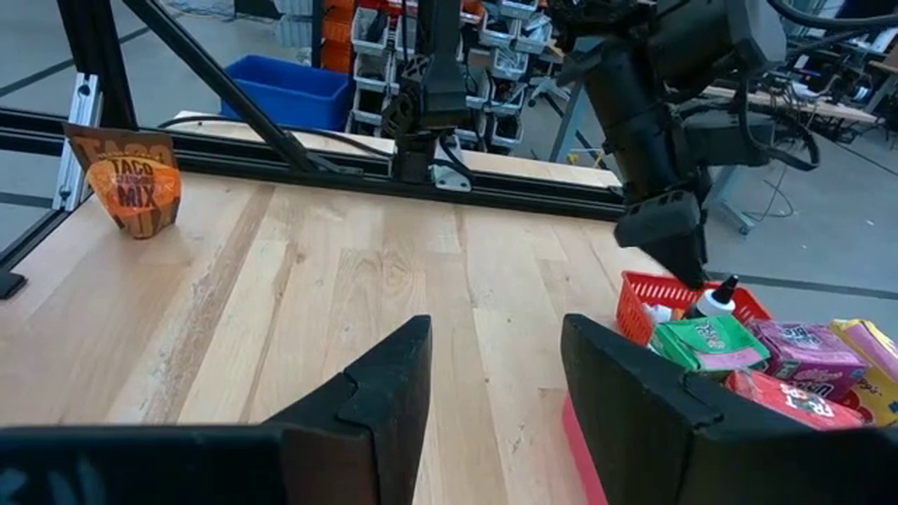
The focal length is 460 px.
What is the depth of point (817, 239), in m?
2.76
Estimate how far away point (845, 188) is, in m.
3.60
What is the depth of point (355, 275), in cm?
47.8
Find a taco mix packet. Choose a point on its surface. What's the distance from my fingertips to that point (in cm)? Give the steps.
Where the fingertips would meet: pixel (495, 332), depth ~ 10.9 cm
Taco mix packet: pixel (126, 159), depth ~ 41.0 cm
Ahead = object depth - fingertip depth = 41.0 - 10.9 = 30.1 cm
Right of the fingertips ~ -30.5 cm
Down from the fingertips ~ -10.5 cm
Straight-line distance = sqrt(ahead**2 + right**2 + down**2) = sqrt(30.1**2 + (-30.5)**2 + (-10.5)**2) = 44.1 cm
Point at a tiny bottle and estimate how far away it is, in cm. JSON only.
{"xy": [716, 303], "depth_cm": 39.3}
